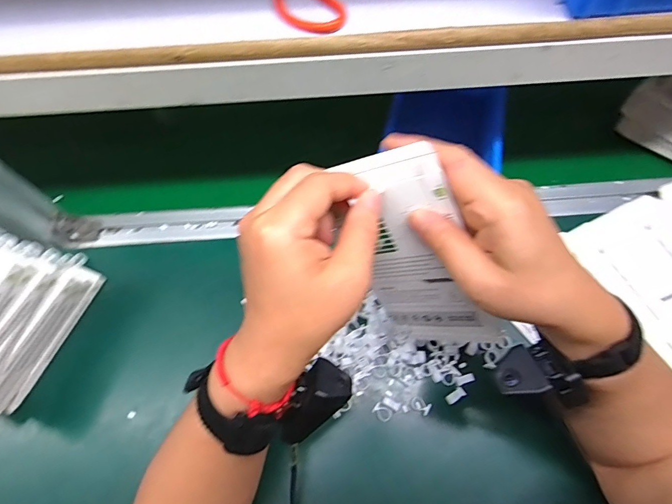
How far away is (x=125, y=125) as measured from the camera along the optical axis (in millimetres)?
578

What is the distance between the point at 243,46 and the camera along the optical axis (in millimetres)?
289

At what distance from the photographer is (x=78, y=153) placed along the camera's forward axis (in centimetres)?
54.6

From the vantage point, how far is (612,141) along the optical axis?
0.530 m

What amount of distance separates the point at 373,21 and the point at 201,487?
16.35 inches

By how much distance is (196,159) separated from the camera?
64.8 centimetres

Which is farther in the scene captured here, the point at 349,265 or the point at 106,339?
the point at 106,339

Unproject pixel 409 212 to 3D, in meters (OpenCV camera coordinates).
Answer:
(0.046, -0.025, 0.249)

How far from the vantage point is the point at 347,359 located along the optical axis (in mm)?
405

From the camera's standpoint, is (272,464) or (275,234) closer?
(275,234)

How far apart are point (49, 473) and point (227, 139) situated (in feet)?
1.610

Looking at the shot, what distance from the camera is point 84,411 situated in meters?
0.466

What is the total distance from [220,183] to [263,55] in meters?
0.416

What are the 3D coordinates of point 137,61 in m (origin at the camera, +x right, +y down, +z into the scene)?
(-0.146, -0.140, 0.290)

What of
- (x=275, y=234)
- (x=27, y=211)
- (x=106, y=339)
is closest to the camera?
(x=275, y=234)

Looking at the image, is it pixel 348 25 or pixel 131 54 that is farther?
pixel 348 25

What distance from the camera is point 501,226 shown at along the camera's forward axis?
20.8 cm

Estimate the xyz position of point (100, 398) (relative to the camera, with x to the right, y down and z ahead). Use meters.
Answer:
(-0.292, 0.181, 0.499)

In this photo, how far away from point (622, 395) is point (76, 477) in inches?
20.32

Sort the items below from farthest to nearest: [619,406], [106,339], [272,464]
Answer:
1. [106,339]
2. [272,464]
3. [619,406]

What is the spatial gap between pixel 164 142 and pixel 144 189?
0.264 feet

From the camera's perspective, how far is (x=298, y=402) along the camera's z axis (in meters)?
0.278

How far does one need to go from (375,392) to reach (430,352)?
70 millimetres
